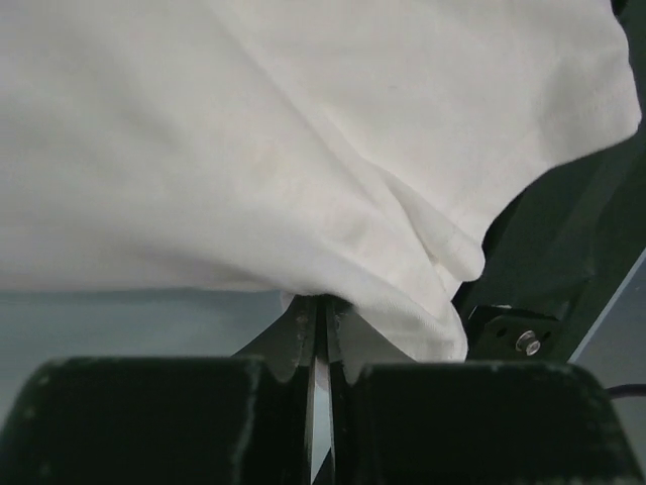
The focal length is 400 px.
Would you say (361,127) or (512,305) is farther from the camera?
(512,305)

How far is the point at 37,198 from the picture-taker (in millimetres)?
113

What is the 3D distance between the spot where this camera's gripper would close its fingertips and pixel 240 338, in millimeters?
44

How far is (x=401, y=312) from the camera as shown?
14.2 cm

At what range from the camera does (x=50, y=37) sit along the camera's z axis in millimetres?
103

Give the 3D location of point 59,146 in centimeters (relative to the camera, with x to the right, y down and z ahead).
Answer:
(-7.7, -2.7, 11.2)

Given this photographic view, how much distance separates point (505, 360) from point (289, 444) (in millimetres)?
201

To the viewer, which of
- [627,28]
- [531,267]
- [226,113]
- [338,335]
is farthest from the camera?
[531,267]

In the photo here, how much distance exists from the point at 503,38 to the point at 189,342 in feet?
0.54

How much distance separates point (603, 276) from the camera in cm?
22.7

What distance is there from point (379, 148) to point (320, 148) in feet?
0.07

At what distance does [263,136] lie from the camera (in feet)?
0.42

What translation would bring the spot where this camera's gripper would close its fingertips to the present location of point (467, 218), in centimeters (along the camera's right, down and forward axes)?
(6.2, -2.8, 1.7)

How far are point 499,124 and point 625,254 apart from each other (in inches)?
5.27

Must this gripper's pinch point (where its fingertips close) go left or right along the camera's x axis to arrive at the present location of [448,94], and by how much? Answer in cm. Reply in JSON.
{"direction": "right", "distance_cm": 4.6}

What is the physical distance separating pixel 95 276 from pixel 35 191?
0.101 feet

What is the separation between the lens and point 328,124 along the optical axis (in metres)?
0.14

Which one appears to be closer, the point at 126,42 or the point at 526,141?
the point at 126,42

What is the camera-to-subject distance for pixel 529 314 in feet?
0.71

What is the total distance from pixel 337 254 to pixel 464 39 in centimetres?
8.6

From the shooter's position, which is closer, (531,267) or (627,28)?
(627,28)

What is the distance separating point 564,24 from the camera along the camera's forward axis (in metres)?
0.14

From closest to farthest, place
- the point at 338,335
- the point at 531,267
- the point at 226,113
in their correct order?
the point at 338,335 → the point at 226,113 → the point at 531,267

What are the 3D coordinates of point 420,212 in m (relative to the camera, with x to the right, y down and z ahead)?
(0.036, -0.011, 0.152)

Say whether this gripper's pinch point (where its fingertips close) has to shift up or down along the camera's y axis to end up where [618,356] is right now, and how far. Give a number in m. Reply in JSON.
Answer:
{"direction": "down", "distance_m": 0.062}

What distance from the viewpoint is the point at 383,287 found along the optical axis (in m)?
0.13

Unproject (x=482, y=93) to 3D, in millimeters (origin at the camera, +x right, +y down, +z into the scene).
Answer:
(59, -56, 147)
